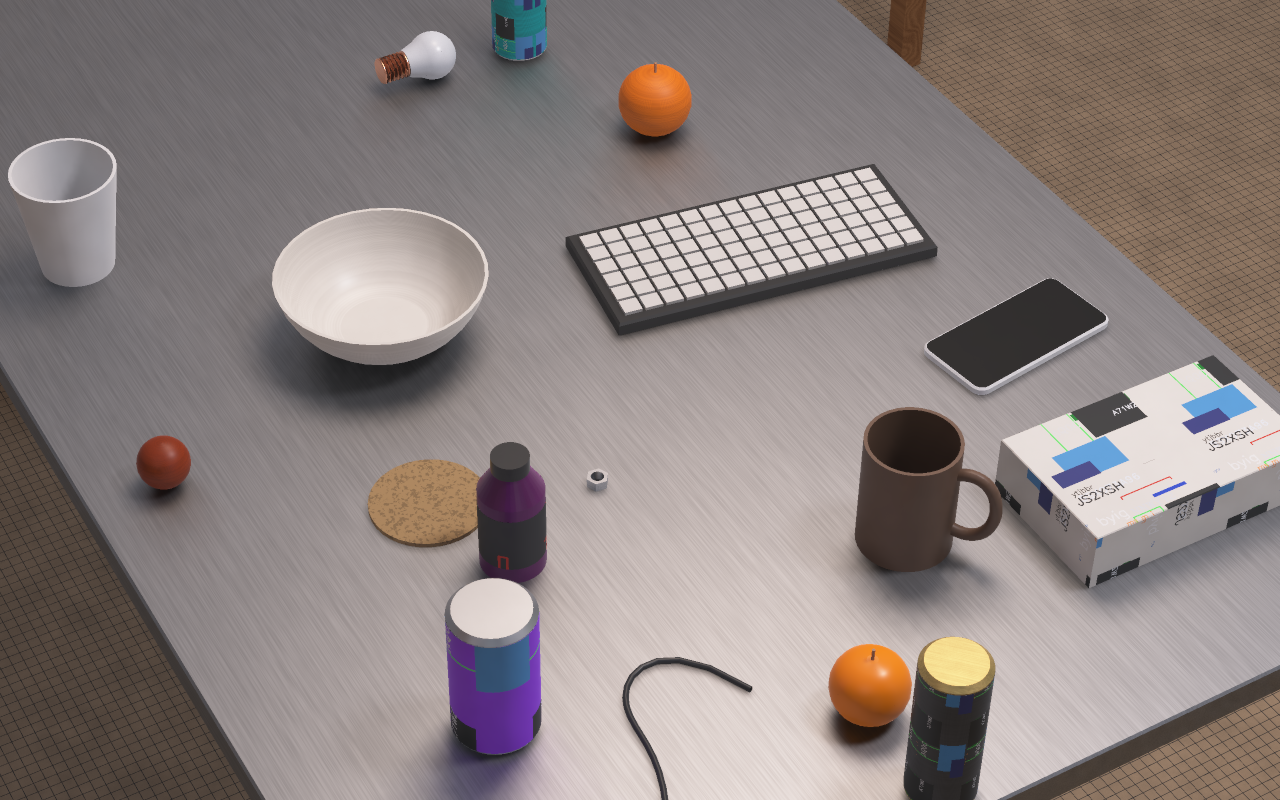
Q1. So how far away from us is the box located at [1145, 470] in this picture, in m?
A1. 2.05m

Q2. What's the depth to the nut located at [595, 476], in m?
A2. 2.11m

Q3. Checking: how far is the box located at [1145, 470] from the can located at [494, 665], in m?
A3. 0.55m

Q4. Range to the keyboard located at [748, 248], in m?
A4. 2.31m

Q5. What's the distance to the spot at pixel [474, 525] from the camera position, in m?
A5. 2.07m

Q6. i need the depth for the can located at [494, 665]
I need it in m.
A6. 1.83m

Q7. What's the depth to the spot at pixel [103, 187], in m?
A7. 2.23m

